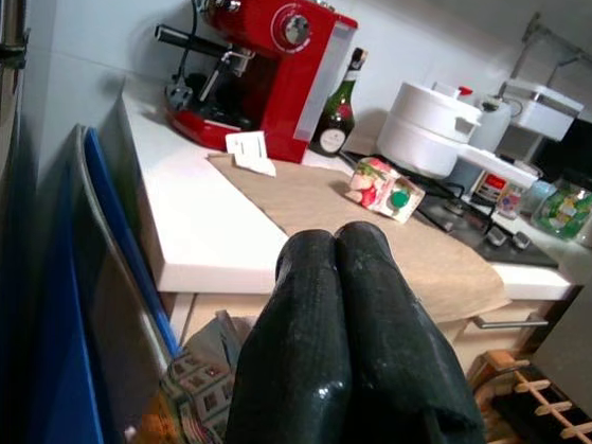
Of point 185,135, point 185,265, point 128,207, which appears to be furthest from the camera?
point 185,135

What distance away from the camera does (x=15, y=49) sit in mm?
257

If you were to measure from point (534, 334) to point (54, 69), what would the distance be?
39.52 inches

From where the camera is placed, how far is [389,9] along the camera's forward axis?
94.5cm

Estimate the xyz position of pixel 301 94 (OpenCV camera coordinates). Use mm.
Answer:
(9, -215, 722)

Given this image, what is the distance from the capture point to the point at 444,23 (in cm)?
102.3

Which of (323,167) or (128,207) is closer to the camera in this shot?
(128,207)

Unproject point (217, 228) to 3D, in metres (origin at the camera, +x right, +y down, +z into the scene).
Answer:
(-0.086, 0.007, 0.471)

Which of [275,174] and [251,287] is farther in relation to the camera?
[275,174]

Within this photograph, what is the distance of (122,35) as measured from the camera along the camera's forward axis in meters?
0.77

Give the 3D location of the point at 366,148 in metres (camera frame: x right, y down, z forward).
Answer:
(0.179, -0.184, 1.079)

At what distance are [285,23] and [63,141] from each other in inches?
19.09

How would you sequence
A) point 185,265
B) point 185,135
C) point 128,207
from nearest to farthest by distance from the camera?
point 185,265
point 128,207
point 185,135

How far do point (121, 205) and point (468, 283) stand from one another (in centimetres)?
49.2

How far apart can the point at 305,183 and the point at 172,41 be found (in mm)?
316

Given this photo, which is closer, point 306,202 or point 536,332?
point 306,202

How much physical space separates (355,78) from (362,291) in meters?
0.89

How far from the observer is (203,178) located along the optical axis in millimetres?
585

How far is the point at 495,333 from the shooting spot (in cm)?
77.3

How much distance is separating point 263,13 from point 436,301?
0.48m

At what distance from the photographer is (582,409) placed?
72.0 centimetres

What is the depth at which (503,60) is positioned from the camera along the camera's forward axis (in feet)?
3.83

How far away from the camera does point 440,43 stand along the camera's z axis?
1050 millimetres
